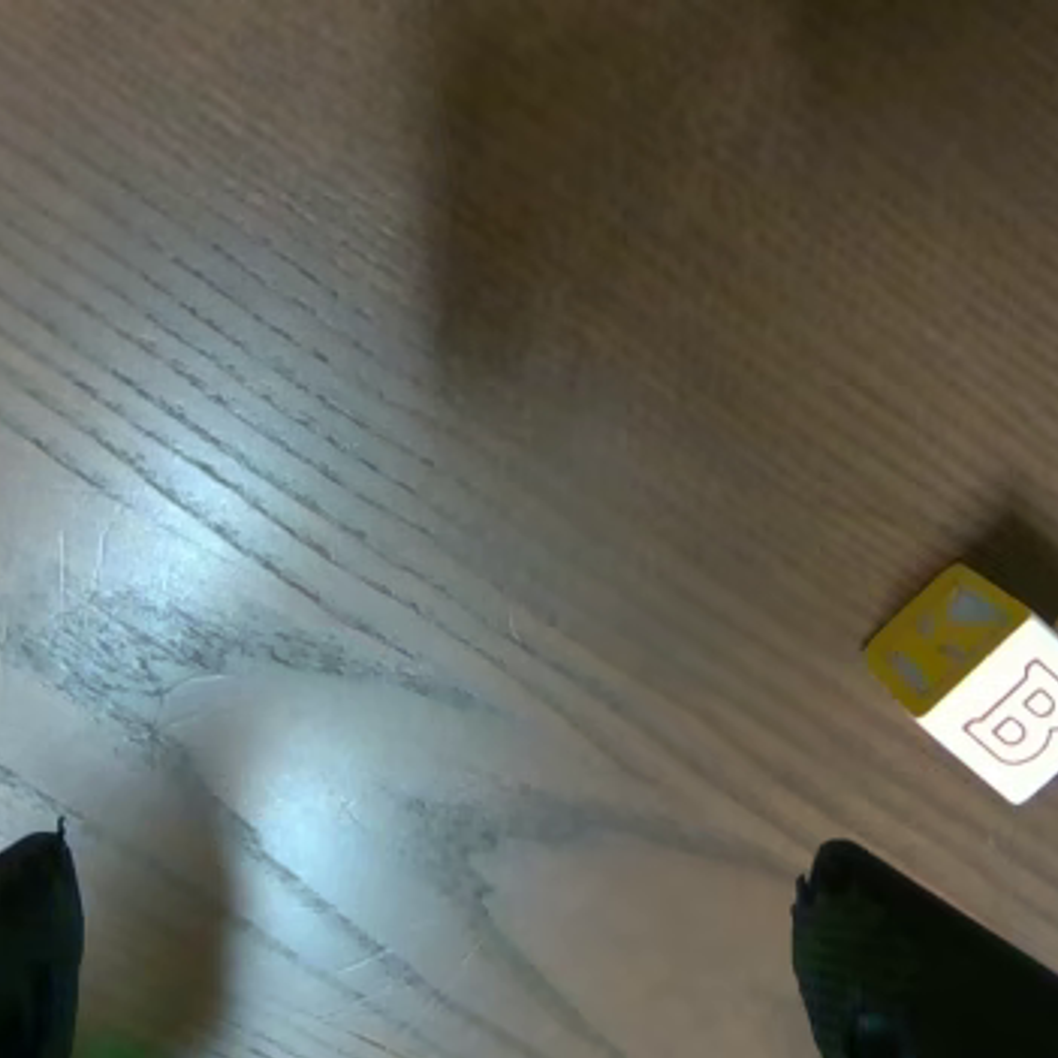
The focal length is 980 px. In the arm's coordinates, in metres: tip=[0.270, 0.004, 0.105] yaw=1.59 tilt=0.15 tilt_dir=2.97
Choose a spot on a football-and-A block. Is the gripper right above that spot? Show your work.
Football-and-A block: pixel (987, 676)
Where the gripper would land: (420, 537)
Error right in the picture ≈ 0.108 m
Error up in the picture ≈ -0.017 m
Picture right, in the arm's axes = (cos(yaw), sin(yaw)) = (cos(1.59), sin(1.59)) = (-0.019, 1.000)
Picture up, in the arm's axes = (-sin(yaw), cos(yaw)) = (-1.000, -0.019)
Move = error right · picture right + error up · picture up = 0.108 · (-0.019, 1.000) + (-0.017) · (-1.000, -0.019) = (0.015, 0.108) m
Target = tip + move = (0.270, 0.004) + (0.015, 0.108) = (0.285, 0.112) m
Length of the move = √(0.015² + 0.108²) = 0.109 m
Lined up (within 0.02 m)? 0.109 ≥ 0.02, so no
